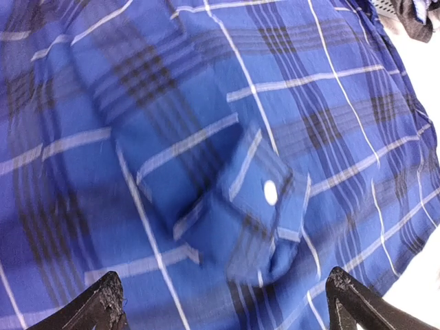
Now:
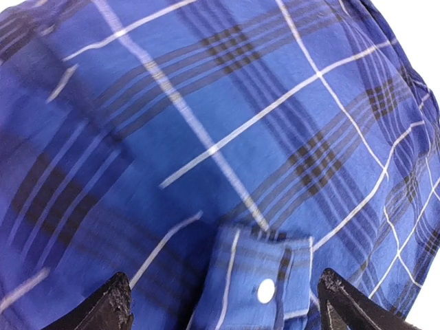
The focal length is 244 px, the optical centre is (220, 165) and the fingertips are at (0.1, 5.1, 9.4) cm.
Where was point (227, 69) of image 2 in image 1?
[273, 50]
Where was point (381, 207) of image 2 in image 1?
[370, 180]
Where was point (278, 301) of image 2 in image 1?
[277, 212]
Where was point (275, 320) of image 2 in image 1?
[273, 224]
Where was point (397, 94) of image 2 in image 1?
[396, 108]
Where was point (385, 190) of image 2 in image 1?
[375, 172]
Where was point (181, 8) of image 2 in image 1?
[250, 5]
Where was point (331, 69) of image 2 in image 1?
[345, 75]
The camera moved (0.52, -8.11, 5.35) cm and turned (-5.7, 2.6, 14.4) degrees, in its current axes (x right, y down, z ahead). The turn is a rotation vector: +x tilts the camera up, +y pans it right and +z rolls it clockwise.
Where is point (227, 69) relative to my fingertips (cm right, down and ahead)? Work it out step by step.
Same point in image 1: (273, 50)
Lens distortion: too large to triangulate
Depth by eye ≈ 16.4 cm
Right of the camera ≈ 0.5 cm
Down from the camera ≈ -6.9 cm
From the fingertips = (right, down, depth) - fingertips = (0.5, -6.9, 16.4) - (0.1, 5.1, 9.4) = (0.4, -12.0, 7.0) cm
Is that point where the fingertips would close? no
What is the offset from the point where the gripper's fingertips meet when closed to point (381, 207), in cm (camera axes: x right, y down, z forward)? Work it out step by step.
Same point in image 1: (370, 180)
Lens distortion: too large to triangulate
Depth by eye ≈ 17.7 cm
Right of the camera ≈ 14.0 cm
Down from the camera ≈ 3.6 cm
From the fingertips = (right, down, depth) - fingertips = (14.0, 3.6, 17.7) - (0.1, 5.1, 9.4) = (13.9, -1.5, 8.3) cm
Is that point where the fingertips would close? no
